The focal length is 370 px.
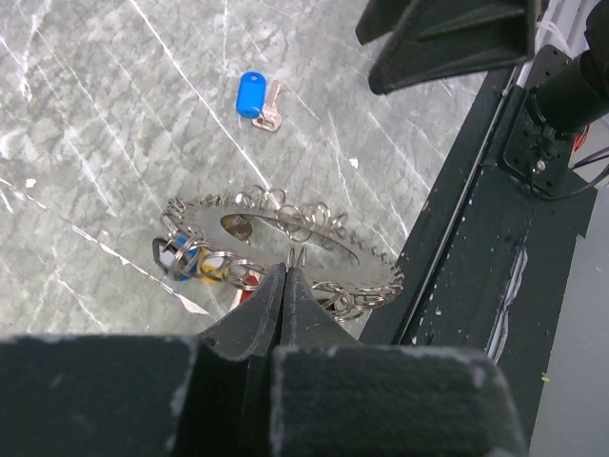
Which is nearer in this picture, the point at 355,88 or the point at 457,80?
the point at 355,88

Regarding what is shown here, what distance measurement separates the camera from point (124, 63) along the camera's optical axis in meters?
0.30

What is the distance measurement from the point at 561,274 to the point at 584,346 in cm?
6.3

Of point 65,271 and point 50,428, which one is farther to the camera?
point 65,271

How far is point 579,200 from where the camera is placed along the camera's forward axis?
1.230 feet

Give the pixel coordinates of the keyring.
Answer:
(356, 299)

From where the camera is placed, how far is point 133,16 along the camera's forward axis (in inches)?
12.46

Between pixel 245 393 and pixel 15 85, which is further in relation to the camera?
pixel 15 85

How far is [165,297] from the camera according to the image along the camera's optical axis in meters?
0.25

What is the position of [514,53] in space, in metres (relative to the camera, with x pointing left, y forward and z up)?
(-0.103, 0.179, 0.086)

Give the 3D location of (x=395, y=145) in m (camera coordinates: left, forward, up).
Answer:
(-0.085, 0.343, 0.079)

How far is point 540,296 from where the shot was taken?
1.067 ft

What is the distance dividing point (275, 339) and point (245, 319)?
0.01 metres

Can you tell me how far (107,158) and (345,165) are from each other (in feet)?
0.62

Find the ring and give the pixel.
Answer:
(199,262)

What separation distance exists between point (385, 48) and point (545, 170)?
265 millimetres

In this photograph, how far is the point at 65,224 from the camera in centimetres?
25.1

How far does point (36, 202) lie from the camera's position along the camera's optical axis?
251mm

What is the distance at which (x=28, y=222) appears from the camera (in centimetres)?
24.6
